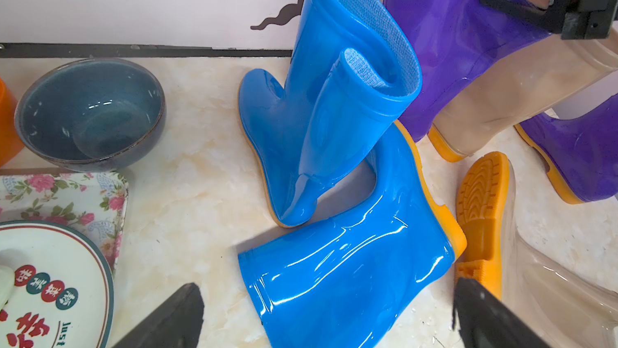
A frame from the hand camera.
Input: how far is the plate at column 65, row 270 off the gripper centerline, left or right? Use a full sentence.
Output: Taken left-right from the claw, the plate at column 65, row 270 is located 0.266 m to the left.
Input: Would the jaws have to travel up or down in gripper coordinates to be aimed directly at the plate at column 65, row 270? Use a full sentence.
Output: For pointing at the plate at column 65, row 270, the required vertical shift in the gripper's frame is down.
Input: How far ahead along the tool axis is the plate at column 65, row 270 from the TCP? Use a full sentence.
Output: In the pointing direction, the distance still to close between the jaws and the plate at column 65, row 270 is 0.134 m.
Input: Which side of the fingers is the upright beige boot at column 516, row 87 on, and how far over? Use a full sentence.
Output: The arm's lateral step to align the jaws with the upright beige boot at column 516, row 87 is 0.250 m to the right.
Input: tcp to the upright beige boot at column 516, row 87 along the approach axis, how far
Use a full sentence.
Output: The axial distance from the jaws to the upright beige boot at column 516, row 87 is 0.290 m.
